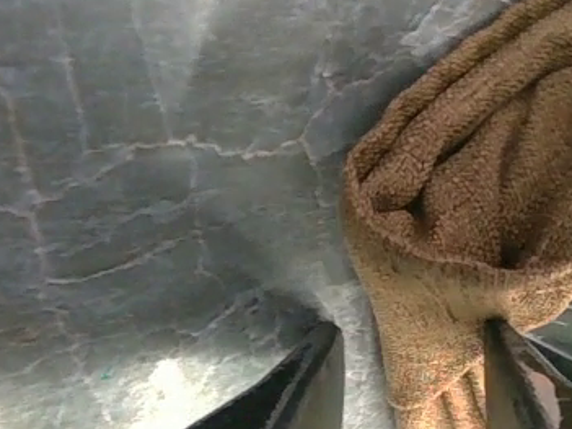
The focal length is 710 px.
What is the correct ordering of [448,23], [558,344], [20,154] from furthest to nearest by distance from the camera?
[558,344], [448,23], [20,154]

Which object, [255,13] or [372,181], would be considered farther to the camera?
[372,181]

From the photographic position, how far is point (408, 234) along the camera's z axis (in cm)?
12.7

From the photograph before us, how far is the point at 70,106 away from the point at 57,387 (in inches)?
1.87

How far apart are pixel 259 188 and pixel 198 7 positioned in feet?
0.106

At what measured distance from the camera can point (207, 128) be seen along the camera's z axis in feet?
0.337

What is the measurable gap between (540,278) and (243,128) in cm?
5.9

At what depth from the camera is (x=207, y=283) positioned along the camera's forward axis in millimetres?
121

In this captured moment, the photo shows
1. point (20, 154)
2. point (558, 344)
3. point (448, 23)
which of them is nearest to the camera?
point (20, 154)

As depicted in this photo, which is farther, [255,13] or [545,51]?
[545,51]

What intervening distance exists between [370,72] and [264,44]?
0.069 ft

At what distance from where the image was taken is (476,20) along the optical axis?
120mm

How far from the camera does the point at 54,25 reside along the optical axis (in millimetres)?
84

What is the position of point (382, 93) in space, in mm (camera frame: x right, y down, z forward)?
(16, -20, 118)

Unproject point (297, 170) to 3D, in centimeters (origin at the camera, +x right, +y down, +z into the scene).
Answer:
(0.2, -0.7, 11.7)

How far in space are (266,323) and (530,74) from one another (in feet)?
0.223

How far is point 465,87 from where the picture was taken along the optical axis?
0.400 feet

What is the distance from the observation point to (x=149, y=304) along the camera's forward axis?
11.6 centimetres

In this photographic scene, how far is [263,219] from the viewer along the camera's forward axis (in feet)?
0.390

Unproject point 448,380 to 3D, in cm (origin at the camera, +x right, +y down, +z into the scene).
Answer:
(3.6, 3.7, 15.2)

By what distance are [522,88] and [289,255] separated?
0.053m

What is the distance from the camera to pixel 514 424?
0.313 feet

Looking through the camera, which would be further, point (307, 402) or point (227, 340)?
point (227, 340)
